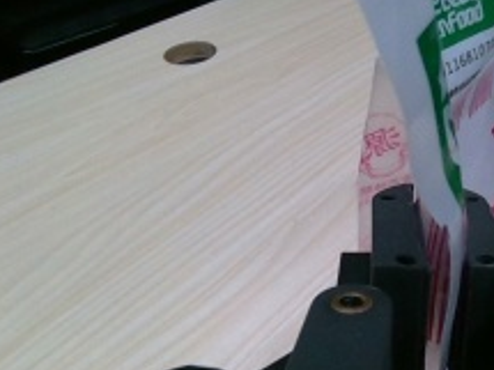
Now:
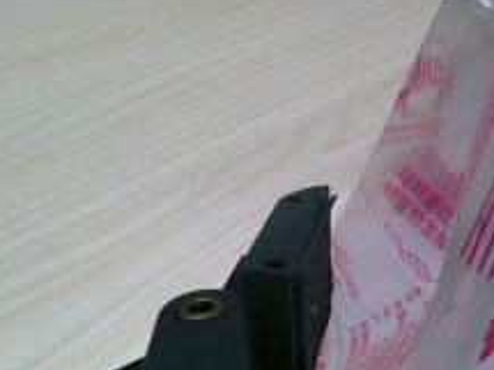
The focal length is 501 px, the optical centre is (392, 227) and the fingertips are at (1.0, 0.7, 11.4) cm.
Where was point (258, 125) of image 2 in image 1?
[318, 184]
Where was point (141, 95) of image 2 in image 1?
[217, 172]
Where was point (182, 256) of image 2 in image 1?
[270, 315]
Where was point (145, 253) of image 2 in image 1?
[240, 316]
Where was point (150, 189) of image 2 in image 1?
[236, 258]
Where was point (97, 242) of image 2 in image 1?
[201, 311]
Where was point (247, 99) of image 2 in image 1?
[305, 161]
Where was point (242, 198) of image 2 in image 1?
[312, 256]
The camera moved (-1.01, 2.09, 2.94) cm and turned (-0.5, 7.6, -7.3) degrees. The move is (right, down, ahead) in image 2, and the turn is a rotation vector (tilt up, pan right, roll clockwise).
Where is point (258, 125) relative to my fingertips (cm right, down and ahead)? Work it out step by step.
Match in image 1: (318, 184)
Lens distortion: small
Without the rotation = (318, 184) rotated by (0.5, -7.6, 7.3) degrees = (255, 165)
Shift in y = 165 - 125 = 40 px
Pixels from centre = 165 - 227 = -62 px
Depth = (focal length * move down - pixels from centre * move ahead) / shift = (501 * 2.09 - (-62) * 2.94) / 40 = (1047.09 - (-182.28)) / 40 = 1229.37 / 40 = 30.7 cm
Right of the camera = (x - centre x) * depth / focal length = (258 - 392) * 30.7 / 501 = -8.2 cm
Down from the camera = (y - centre y) * depth / focal length = (125 - 227) * 30.7 / 501 = -6.3 cm
Offset = (right, down, depth) - fingertips = (-8.2, -6.3, 30.7) - (1.0, 0.7, 11.4) = (-9.2, -7.0, 19.3) cm
Between the fingers? no
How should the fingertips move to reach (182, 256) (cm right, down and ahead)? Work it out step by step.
Match in image 1: (270, 315)
Lens distortion: small
Without the rotation = (270, 315) rotated by (0.5, -7.6, 7.3) degrees = (187, 293)
Shift in y = 293 - 256 = 37 px
Pixels from centre = 293 - 227 = 66 px
Depth = (focal length * move down - pixels from centre * move ahead) / shift = (501 * 2.09 - 66 * 2.94) / 37 = (1047.09 - 194.04) / 37 = 853.05 / 37 = 23.1 cm
Right of the camera = (x - centre x) * depth / focal length = (182 - 392) * 23.1 / 501 = -9.7 cm
Down from the camera = (y - centre y) * depth / focal length = (256 - 227) * 23.1 / 501 = 1.3 cm
Offset = (right, down, depth) - fingertips = (-9.7, 1.3, 23.1) - (1.0, 0.7, 11.4) = (-10.7, 0.6, 11.7) cm
Between the fingers? no
